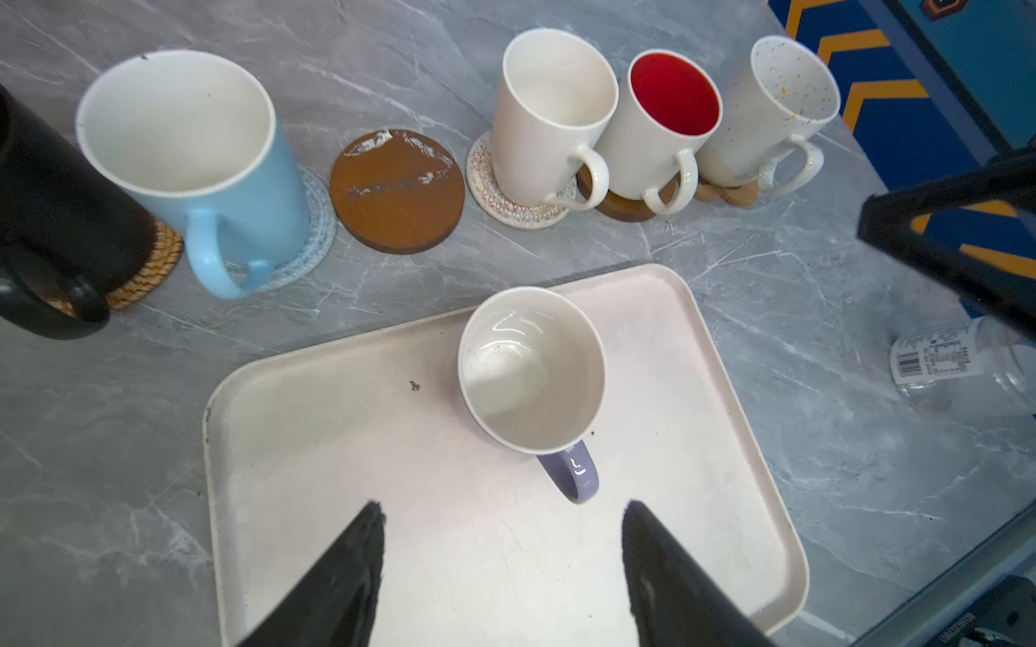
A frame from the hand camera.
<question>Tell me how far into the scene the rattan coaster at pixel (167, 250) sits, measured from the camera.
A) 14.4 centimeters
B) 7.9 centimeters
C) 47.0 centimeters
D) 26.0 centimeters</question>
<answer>D) 26.0 centimeters</answer>
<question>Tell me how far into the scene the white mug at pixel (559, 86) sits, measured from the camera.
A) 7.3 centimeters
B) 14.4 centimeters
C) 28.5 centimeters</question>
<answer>C) 28.5 centimeters</answer>
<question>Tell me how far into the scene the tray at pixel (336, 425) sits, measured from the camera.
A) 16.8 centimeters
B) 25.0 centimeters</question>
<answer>B) 25.0 centimeters</answer>
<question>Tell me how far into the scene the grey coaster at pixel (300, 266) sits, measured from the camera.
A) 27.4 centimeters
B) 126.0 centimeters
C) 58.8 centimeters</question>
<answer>A) 27.4 centimeters</answer>
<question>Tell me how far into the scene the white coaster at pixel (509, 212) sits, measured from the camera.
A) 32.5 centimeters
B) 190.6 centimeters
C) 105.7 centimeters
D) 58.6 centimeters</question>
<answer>A) 32.5 centimeters</answer>
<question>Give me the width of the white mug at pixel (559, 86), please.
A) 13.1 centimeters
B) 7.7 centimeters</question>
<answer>B) 7.7 centimeters</answer>
